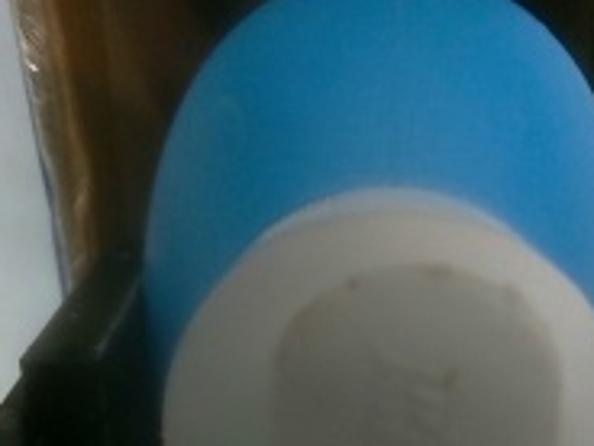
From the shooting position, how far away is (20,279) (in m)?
0.305

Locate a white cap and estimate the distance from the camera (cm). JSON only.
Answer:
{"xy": [385, 279], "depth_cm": 6.2}

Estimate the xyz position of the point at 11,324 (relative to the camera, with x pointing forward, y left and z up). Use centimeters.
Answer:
(31.3, 12.9, -4.6)

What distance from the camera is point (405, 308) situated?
0.062m

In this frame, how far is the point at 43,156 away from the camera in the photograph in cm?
11.1

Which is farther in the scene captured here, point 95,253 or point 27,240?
point 27,240

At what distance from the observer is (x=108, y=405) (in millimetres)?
73

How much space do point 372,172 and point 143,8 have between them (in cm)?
10.4

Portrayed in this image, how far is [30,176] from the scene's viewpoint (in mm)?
290

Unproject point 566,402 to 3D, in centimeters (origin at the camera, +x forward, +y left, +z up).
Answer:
(6.3, -2.5, -1.6)

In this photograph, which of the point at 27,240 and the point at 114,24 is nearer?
the point at 114,24

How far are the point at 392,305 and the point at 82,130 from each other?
0.071 meters

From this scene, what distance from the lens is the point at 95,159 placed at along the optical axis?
0.389 feet

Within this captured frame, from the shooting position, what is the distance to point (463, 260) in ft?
0.203

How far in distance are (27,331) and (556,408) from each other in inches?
11.46

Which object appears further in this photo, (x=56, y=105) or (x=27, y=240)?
(x=27, y=240)

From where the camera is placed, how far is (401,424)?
0.063m
